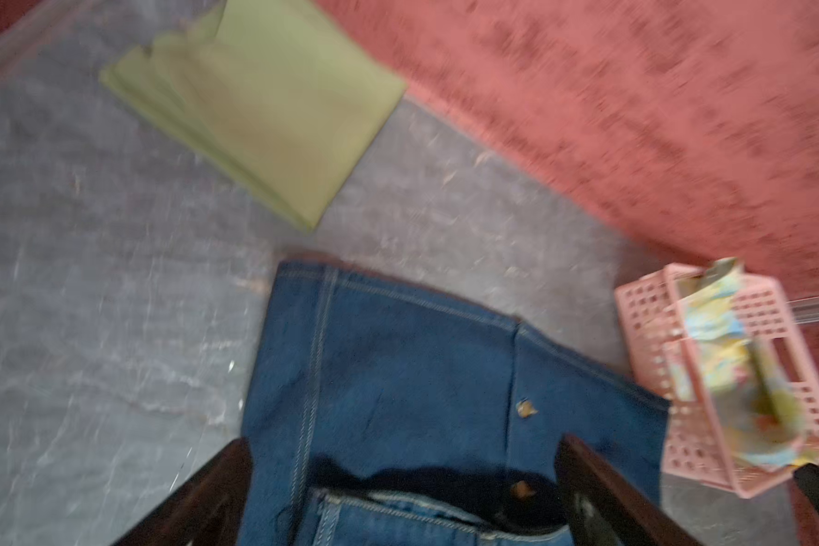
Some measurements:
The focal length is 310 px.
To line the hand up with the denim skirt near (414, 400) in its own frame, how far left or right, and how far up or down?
You'd move 1.1 centimeters to the right and 14.7 centimeters down.

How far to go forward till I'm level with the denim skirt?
Around 15.4 centimeters to go.

